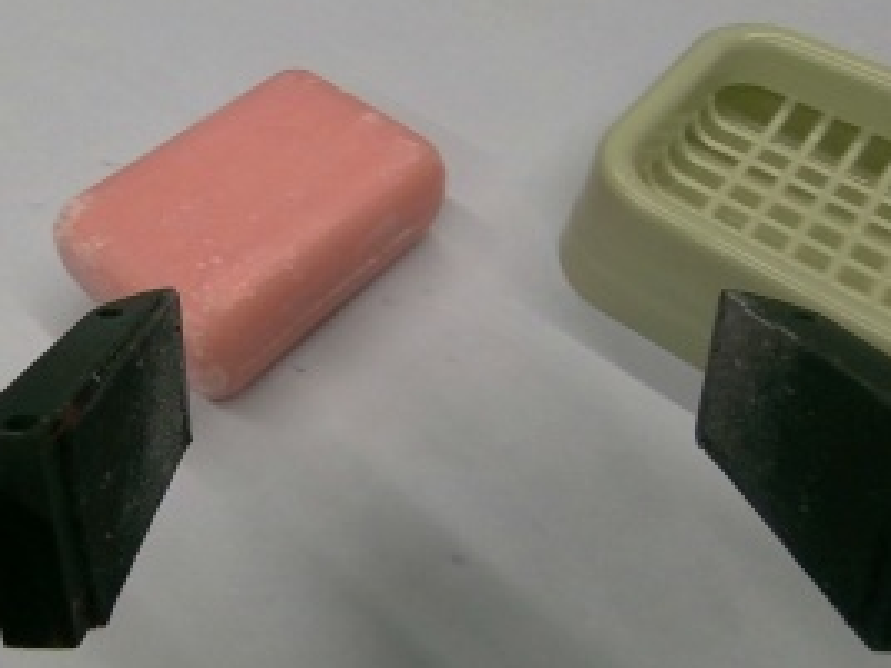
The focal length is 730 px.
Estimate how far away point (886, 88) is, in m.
0.17
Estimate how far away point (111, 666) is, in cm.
12.7
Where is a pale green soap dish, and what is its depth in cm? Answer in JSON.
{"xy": [809, 184], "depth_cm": 18.2}
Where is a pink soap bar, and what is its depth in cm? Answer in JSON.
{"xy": [260, 217], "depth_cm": 15.2}
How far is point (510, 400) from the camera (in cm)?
15.9
